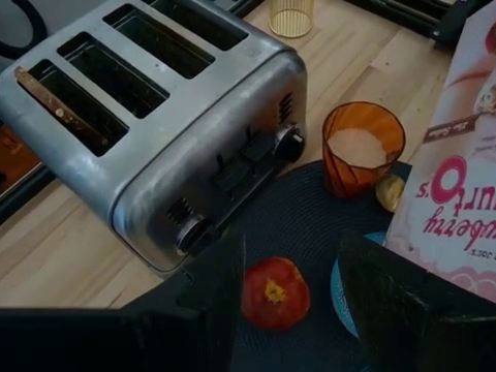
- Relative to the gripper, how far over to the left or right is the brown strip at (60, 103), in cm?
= left 19.7
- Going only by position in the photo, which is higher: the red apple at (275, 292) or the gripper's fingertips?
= the gripper's fingertips
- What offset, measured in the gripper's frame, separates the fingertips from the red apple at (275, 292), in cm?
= left 0.1, down 15.3, forward 17.8
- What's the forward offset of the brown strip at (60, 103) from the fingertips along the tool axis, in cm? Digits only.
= 21.2
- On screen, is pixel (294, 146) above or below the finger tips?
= above
